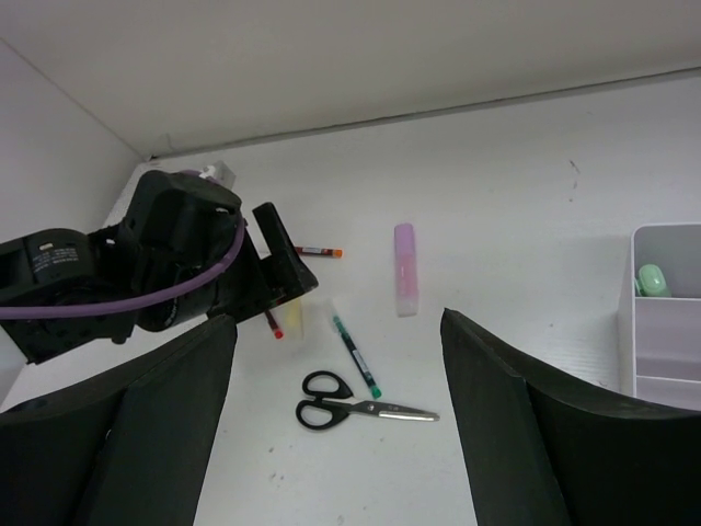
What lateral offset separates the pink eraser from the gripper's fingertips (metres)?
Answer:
0.071 m right
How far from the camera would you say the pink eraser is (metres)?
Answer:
0.527 m
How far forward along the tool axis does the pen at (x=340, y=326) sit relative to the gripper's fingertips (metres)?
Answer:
0.195 m
